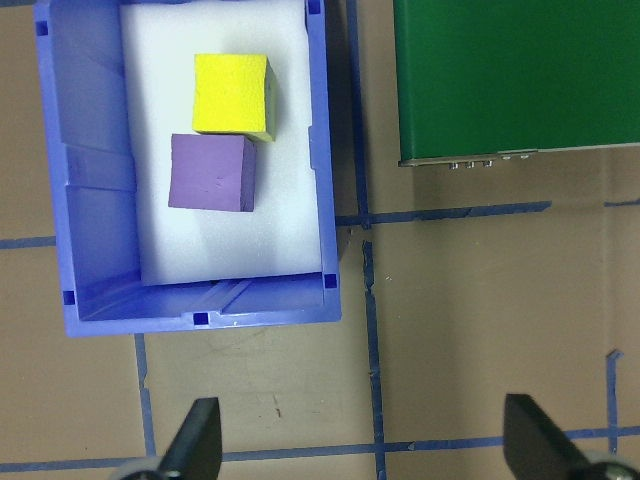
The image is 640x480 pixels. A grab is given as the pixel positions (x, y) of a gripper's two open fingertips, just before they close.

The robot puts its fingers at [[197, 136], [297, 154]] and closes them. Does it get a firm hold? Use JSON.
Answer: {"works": false, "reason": "finger_hits_object"}

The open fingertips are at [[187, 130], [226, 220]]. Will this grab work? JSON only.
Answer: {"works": true}

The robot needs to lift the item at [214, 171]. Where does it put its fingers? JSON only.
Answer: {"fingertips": [[175, 126], [277, 148]]}

